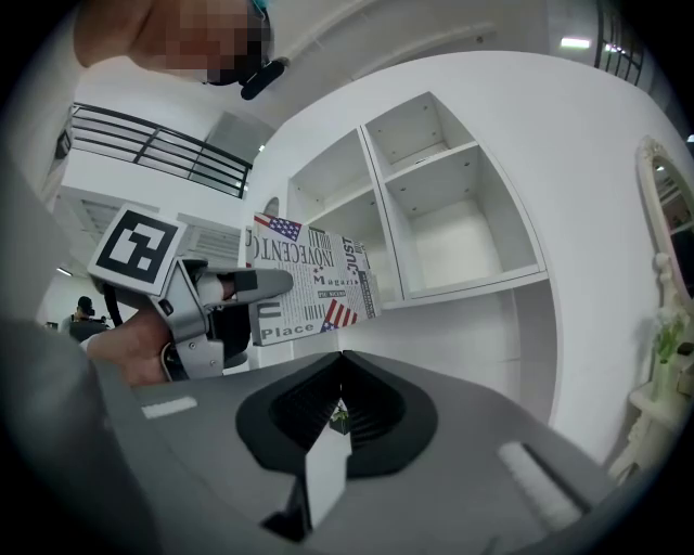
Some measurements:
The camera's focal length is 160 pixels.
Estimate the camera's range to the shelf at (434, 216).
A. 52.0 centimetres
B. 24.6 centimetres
A.

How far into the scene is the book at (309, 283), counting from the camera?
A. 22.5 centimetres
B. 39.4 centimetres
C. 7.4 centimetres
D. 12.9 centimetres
A.

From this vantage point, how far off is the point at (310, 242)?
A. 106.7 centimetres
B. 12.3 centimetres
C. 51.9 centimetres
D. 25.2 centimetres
D.

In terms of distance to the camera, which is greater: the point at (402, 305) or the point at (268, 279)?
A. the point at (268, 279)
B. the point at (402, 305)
B.

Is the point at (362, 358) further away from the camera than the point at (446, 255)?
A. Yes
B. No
B.

